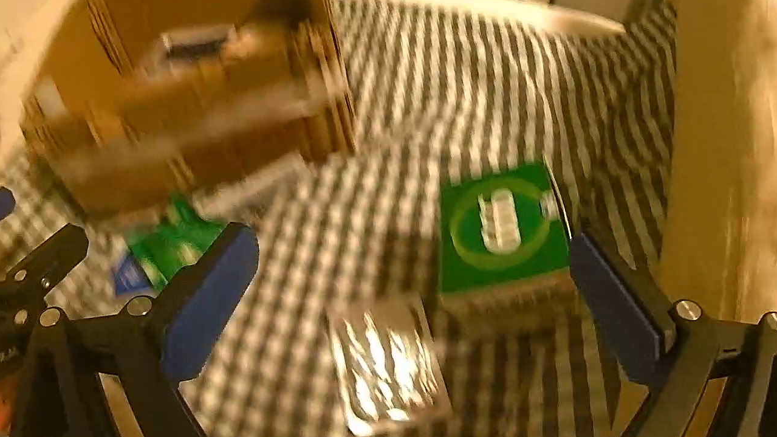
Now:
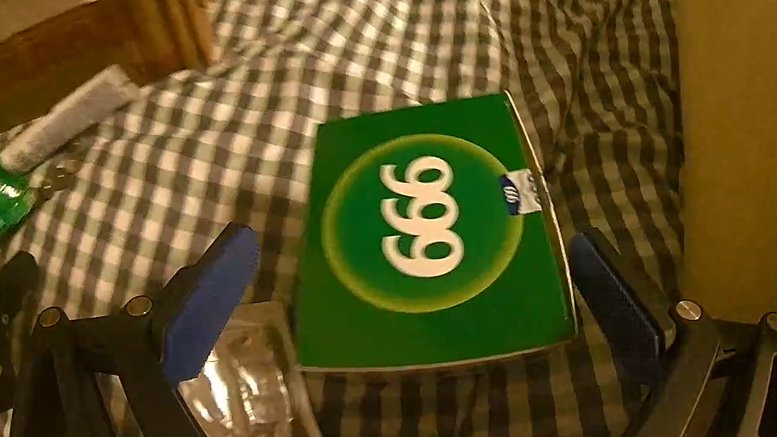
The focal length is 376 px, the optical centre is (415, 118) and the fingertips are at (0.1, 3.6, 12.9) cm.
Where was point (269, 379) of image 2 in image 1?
[411, 341]
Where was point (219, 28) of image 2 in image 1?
[356, 125]
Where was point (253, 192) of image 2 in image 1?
[397, 232]
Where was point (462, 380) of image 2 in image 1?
[533, 339]
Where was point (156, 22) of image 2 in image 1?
[323, 127]
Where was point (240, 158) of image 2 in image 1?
[386, 212]
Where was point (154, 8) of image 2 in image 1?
[323, 117]
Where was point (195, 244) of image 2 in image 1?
[359, 267]
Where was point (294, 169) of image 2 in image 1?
[422, 216]
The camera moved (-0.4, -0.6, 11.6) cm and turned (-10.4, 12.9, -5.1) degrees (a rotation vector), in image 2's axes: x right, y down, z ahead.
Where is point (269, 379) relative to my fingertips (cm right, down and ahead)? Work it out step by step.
Same point in image 1: (411, 341)
Lens distortion: too large to triangulate
Estimated depth ≈ 12.4 cm
Right of the camera ≈ -6.3 cm
Down from the camera ≈ 11.2 cm
Offset = (right, down, depth) - fingertips = (-6.3, 11.2, 12.4) - (0.1, 3.6, 12.9) = (-6.4, 7.6, -0.5) cm
Between the fingers? no
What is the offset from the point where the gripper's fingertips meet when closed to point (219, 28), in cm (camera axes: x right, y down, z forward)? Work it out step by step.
Same point in image 1: (356, 125)
Lens distortion: too large to triangulate
Estimated depth ≈ 22.4 cm
Right of the camera ≈ -13.3 cm
Down from the camera ≈ -6.1 cm
Offset = (right, down, depth) - fingertips = (-13.3, -6.1, 22.4) - (0.1, 3.6, 12.9) = (-13.4, -9.7, 9.5) cm
Between the fingers? no
